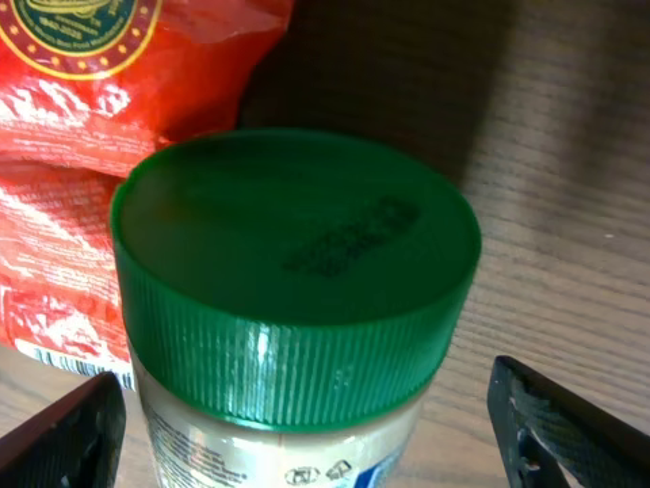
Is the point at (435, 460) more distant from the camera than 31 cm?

nope

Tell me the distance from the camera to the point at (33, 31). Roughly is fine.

around 7 cm

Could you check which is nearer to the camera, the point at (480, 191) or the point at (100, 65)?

the point at (100, 65)

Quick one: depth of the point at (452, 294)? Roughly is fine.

around 7 cm

